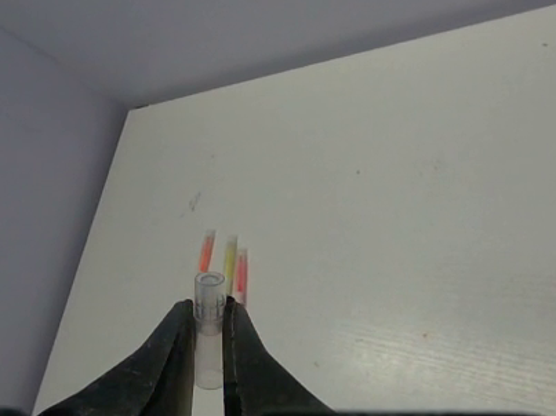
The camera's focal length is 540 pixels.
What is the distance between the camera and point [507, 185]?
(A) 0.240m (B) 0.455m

B

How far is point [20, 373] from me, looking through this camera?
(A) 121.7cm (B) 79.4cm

B

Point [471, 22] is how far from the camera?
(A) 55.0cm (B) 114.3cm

A

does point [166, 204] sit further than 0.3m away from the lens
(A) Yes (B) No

A

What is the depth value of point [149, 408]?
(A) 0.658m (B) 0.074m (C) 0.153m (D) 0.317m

B

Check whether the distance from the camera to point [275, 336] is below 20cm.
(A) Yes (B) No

B

